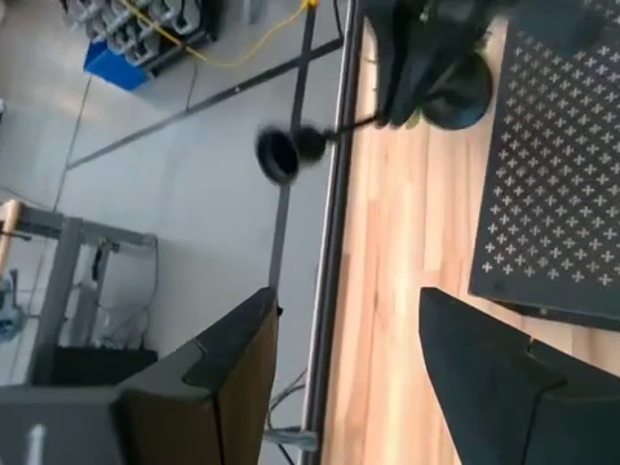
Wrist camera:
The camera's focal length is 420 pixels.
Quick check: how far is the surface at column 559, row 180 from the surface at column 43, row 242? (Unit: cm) Approx. 305.0 cm
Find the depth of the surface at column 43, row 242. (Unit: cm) Approx. 268.8 cm
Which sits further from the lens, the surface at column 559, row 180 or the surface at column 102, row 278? The surface at column 102, row 278
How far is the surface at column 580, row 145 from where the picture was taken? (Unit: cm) Approx. 30.7 cm
